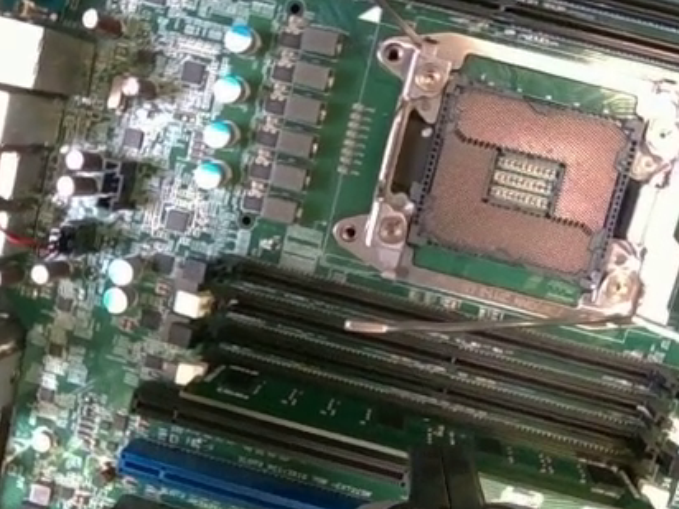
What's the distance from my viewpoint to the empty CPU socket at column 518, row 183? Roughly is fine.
I'd say 19 cm.
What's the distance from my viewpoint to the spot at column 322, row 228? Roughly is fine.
I'd say 20 cm.
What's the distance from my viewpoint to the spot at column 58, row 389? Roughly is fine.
I'd say 22 cm.
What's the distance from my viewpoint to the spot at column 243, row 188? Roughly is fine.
I'd say 20 cm.
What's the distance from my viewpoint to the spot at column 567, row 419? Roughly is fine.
I'd say 20 cm.
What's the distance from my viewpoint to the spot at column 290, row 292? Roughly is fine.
I'd say 20 cm.
